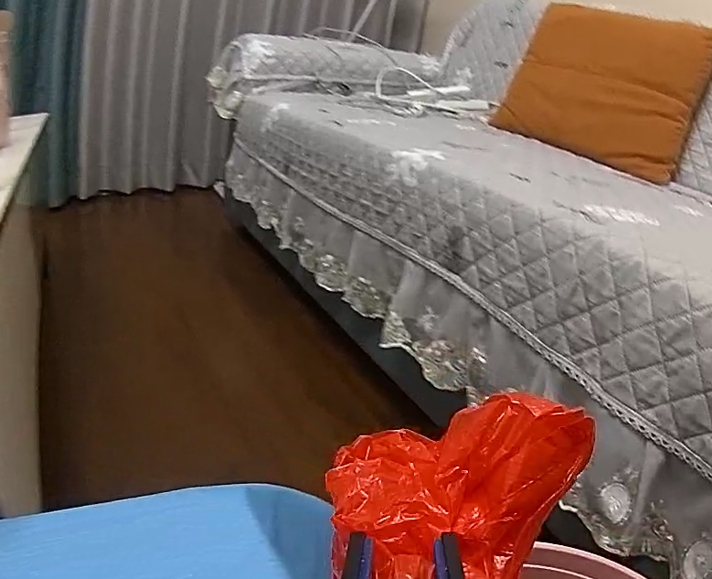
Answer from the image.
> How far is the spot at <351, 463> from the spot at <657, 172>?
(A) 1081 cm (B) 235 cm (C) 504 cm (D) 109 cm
(D)
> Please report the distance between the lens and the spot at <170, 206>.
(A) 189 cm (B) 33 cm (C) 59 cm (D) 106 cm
(A)
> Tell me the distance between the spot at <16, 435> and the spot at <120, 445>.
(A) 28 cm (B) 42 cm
(B)
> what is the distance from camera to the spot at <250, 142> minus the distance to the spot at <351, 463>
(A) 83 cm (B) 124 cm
(B)
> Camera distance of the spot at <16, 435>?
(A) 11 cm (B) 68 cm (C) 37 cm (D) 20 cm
(C)
